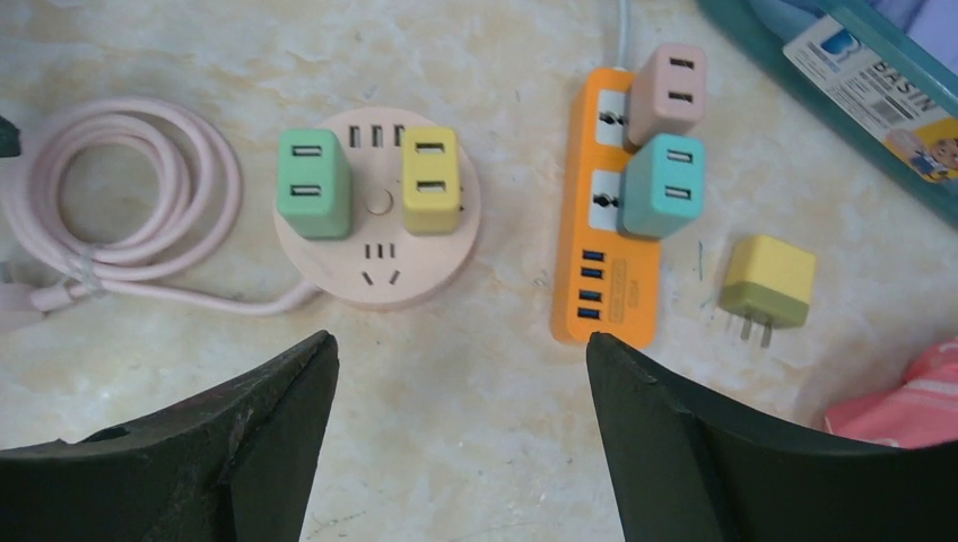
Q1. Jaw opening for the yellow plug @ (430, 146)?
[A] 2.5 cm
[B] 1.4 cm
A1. A

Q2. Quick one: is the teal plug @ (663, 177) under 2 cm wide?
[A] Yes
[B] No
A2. B

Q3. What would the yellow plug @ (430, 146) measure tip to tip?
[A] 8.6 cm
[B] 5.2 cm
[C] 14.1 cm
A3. B

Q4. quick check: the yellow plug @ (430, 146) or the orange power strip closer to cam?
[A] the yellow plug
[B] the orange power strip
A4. A

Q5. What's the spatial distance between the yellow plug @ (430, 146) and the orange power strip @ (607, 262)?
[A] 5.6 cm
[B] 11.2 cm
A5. B

